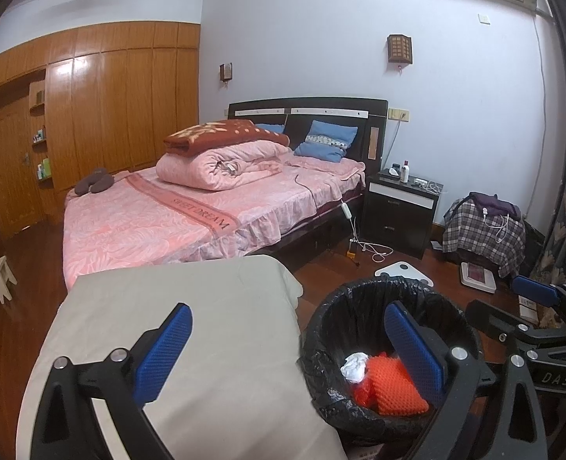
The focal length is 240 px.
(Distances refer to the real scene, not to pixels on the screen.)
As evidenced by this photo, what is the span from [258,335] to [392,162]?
5.692ft

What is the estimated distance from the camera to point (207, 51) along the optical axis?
2608mm

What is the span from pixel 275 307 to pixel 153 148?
327.3 cm

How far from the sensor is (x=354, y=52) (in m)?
1.511

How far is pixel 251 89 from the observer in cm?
237.8

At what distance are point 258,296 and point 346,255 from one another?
112.2cm

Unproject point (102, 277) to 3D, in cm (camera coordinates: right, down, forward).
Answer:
(-47.2, 12.1, 48.6)

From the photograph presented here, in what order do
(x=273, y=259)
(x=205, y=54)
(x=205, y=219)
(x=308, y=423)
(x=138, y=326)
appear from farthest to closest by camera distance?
(x=205, y=54)
(x=205, y=219)
(x=273, y=259)
(x=138, y=326)
(x=308, y=423)

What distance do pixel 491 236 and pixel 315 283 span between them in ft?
3.915

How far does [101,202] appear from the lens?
3.818 ft

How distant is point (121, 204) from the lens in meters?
1.109

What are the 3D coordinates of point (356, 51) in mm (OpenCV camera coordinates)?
(595, -1475, 1503)

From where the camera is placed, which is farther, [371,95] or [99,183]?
[371,95]

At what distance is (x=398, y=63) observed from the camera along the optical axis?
4.392 feet

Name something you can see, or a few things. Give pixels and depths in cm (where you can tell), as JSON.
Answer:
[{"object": "wooden wardrobe", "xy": [93, 106]}, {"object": "white crumpled tissue", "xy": [353, 366], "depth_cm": 38.8}, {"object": "black bag", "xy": [327, 321], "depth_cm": 39.3}, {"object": "plaid-covered chair", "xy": [484, 235], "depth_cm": 112.8}, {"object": "black nightstand", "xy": [400, 211], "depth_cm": 142.2}]

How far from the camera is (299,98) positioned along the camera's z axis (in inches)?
78.56

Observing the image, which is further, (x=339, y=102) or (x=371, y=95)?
(x=339, y=102)

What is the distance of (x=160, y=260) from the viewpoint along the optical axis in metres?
0.727
